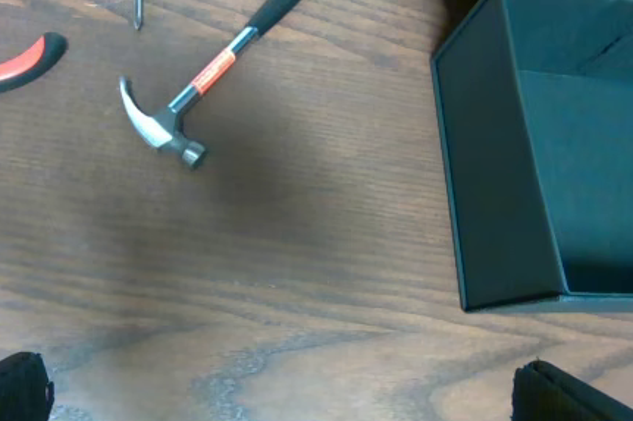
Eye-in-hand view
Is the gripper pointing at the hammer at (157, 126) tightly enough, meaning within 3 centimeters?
No
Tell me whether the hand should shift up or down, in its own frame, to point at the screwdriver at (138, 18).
up
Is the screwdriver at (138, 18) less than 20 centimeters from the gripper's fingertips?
No
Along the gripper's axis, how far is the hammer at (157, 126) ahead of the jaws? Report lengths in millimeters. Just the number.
194
